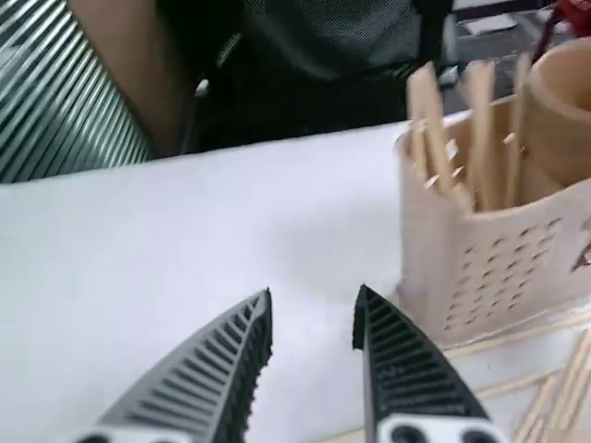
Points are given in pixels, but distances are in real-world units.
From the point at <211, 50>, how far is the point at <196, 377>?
72 cm

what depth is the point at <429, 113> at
22 cm

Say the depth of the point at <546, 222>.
20 cm

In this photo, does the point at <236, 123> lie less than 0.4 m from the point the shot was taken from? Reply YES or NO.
NO

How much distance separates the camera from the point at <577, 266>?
26 cm

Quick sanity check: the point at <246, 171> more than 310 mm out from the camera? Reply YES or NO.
YES

